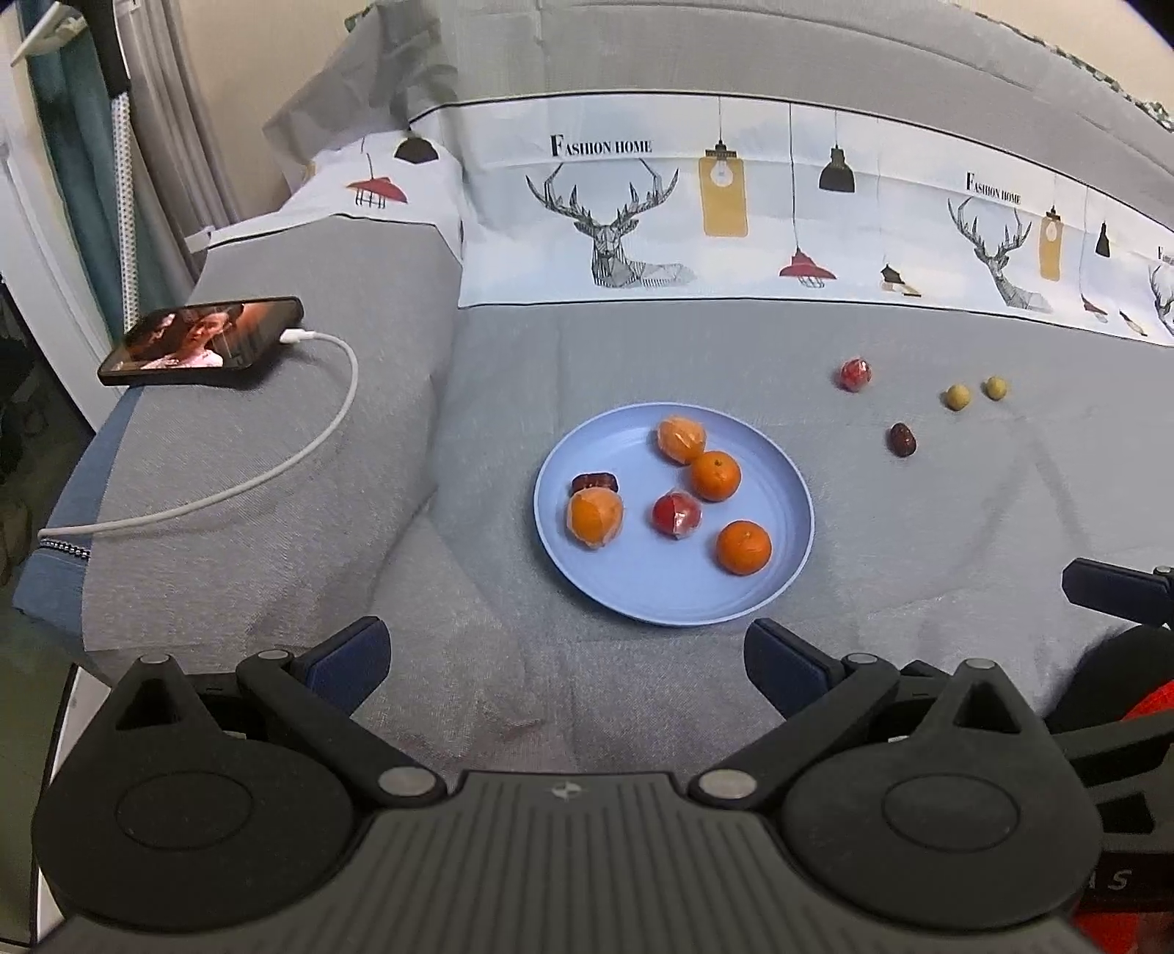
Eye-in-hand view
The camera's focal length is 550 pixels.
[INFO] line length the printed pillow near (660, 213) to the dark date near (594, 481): 418 mm.
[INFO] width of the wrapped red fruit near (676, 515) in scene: 33 mm.
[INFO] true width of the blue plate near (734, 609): 195 mm.
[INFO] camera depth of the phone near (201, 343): 276 mm.
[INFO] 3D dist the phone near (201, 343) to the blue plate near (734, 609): 377 mm.
